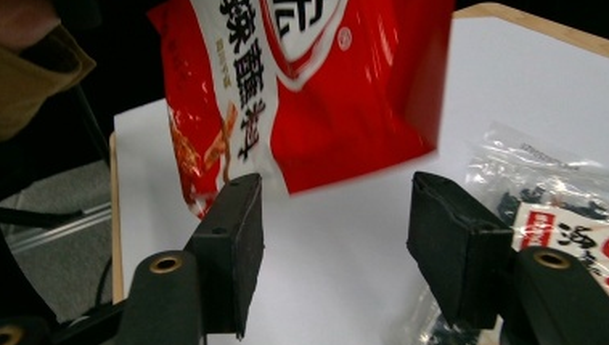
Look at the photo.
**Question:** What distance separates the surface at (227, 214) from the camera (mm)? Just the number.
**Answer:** 79

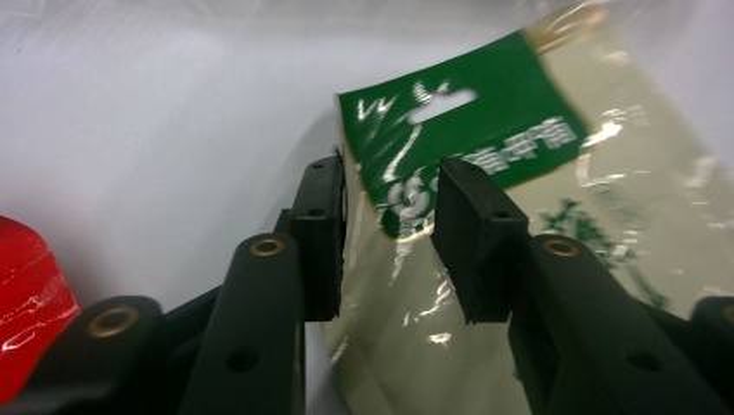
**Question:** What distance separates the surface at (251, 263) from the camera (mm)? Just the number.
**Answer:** 70

